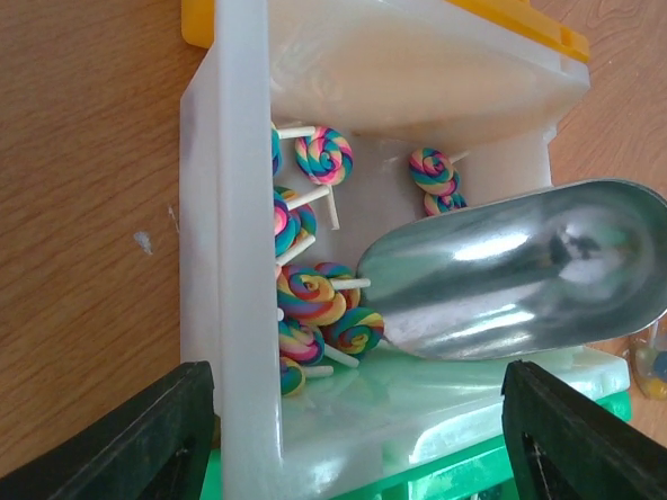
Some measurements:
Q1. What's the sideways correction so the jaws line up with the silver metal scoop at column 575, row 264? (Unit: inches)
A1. Close to 3.0in right.

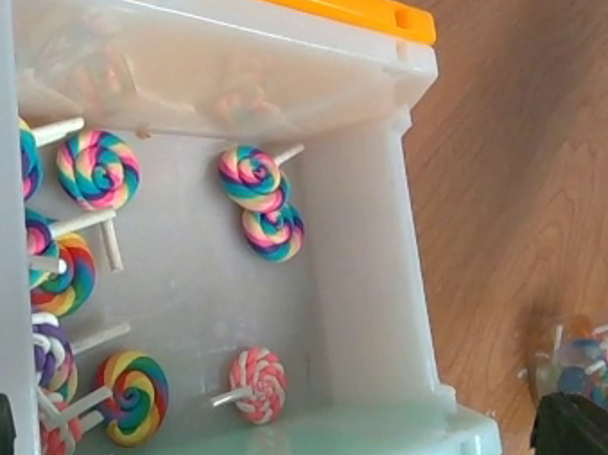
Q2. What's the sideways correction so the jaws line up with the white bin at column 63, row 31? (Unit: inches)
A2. Close to 1.8in left.

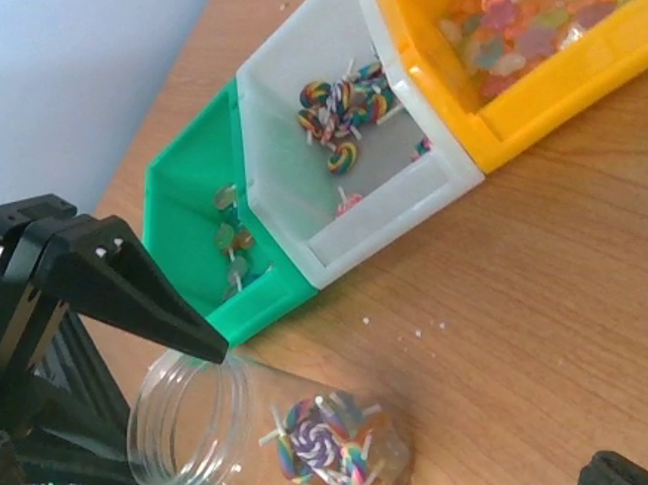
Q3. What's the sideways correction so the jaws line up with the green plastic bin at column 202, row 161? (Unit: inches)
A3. Close to 3.4in left.

